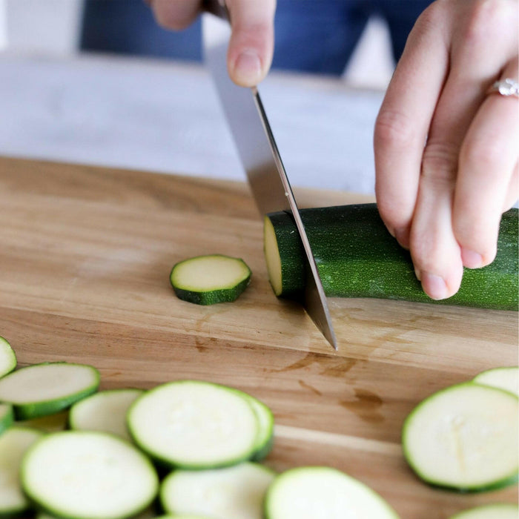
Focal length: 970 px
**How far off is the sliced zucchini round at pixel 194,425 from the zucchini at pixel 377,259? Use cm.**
14.4 cm

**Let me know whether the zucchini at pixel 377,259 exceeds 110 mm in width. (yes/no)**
no

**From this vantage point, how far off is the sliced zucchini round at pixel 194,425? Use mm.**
372 mm

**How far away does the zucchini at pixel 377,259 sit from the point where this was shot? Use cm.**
47.1 cm

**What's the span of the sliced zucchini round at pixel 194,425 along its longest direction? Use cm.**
4.9 cm

